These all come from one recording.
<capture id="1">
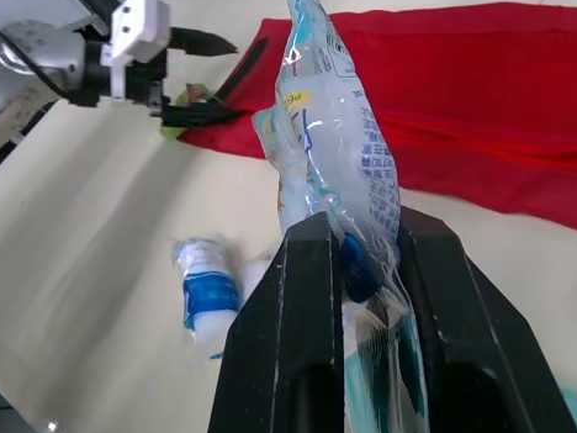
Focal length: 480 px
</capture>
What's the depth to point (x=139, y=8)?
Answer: 37.3 cm.
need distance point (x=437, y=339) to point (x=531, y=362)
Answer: 1.2 cm.
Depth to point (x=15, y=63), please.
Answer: 38.2 cm.
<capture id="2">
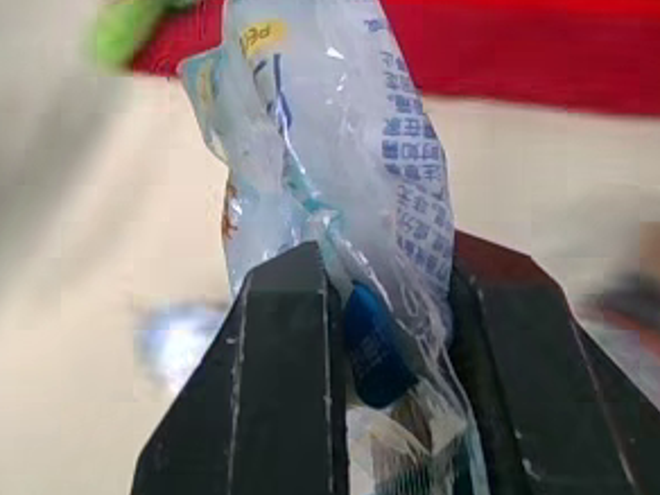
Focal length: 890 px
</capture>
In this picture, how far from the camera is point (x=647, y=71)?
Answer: 23.0 cm.
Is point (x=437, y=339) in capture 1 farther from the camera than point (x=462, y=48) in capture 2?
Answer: No.
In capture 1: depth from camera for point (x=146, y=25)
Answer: 36.8 cm.
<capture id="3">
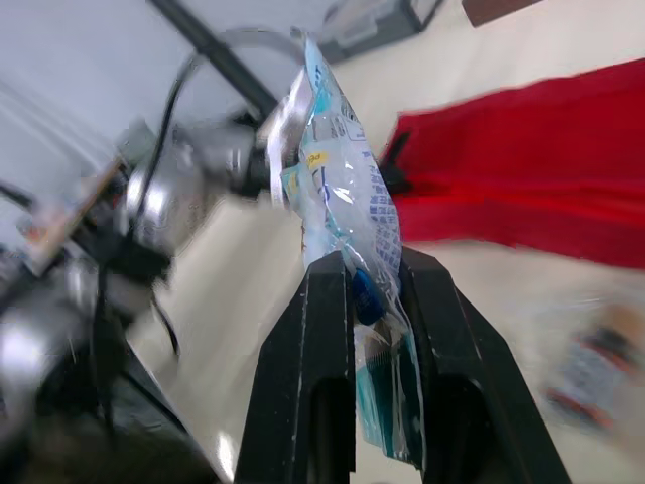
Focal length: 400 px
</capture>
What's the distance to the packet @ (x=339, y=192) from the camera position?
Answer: 8.9 cm.
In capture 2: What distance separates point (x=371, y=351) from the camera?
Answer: 8.3 cm.
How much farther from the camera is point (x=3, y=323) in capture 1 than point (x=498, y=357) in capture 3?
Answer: 41.8 cm.
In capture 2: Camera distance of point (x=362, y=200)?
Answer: 8.4 cm.
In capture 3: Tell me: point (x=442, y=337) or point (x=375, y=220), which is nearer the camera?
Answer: Point (x=442, y=337).
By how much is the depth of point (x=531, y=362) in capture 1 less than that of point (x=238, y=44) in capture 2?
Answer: 4.2 cm.
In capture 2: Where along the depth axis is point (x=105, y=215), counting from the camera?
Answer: 36.7 cm.
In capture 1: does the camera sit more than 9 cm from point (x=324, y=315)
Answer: No.
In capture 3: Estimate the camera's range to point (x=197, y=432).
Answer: 38.4 cm.
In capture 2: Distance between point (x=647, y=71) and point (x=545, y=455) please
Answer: 18.9 cm.
